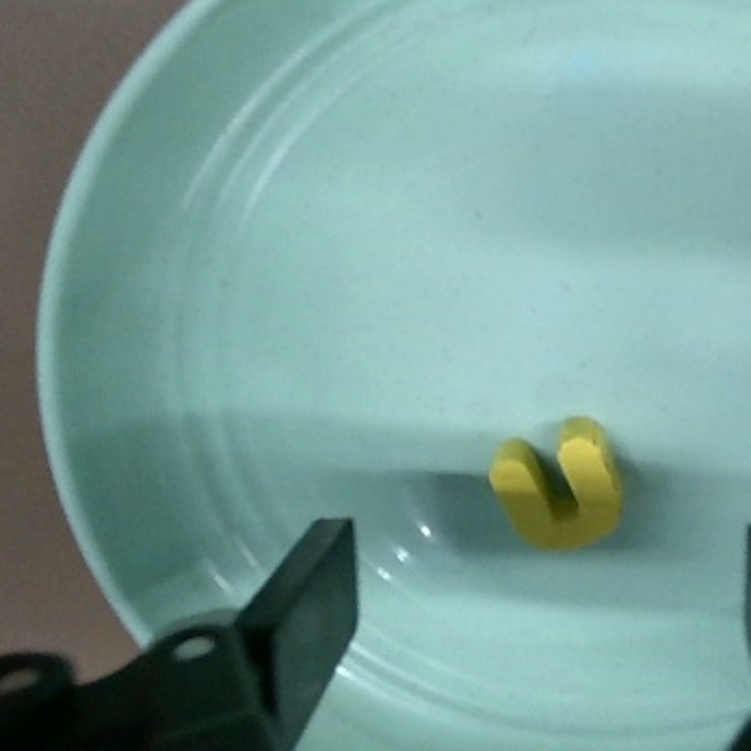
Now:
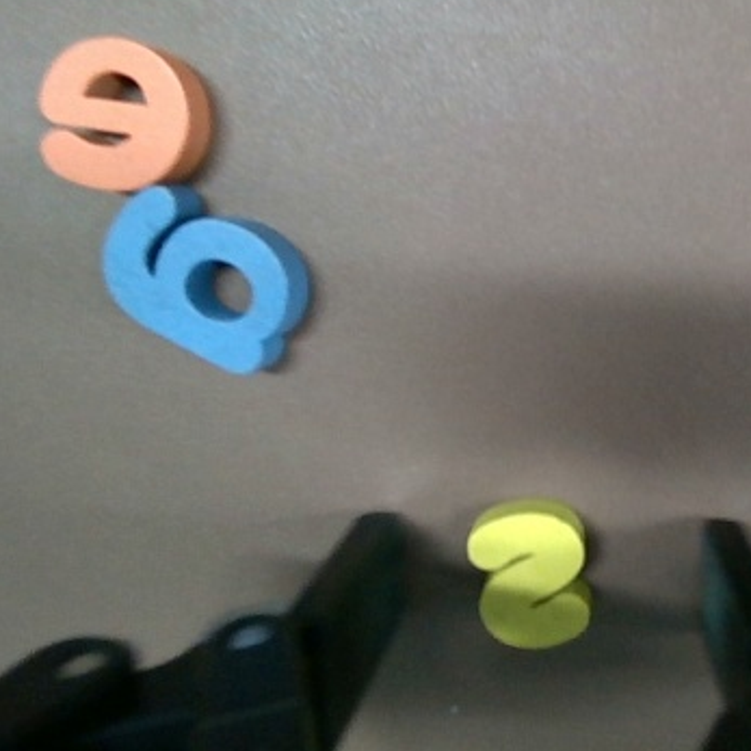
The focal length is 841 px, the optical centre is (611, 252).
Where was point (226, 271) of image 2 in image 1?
out of view
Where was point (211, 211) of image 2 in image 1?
out of view
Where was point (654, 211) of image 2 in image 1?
out of view
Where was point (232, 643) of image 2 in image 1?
on the gripper
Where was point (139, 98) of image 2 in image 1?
out of view
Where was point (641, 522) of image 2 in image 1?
out of view
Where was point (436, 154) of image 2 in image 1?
out of view
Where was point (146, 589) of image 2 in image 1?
out of view
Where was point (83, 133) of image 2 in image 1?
out of view
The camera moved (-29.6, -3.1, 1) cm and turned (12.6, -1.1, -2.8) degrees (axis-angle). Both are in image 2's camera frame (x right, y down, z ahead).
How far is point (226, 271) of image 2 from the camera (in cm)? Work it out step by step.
Same point in image 1: out of view, so can't triangulate
Depth by eye ≈ 14.8 cm
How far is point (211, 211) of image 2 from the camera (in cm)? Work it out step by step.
Same point in image 1: out of view, so can't triangulate
Depth by eye ≈ 14.8 cm
